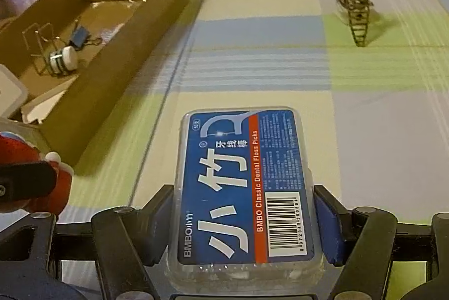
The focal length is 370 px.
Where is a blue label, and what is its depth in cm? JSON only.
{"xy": [242, 198], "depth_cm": 12.2}
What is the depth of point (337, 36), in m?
0.424
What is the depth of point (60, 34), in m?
0.538
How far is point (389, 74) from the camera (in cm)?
36.3
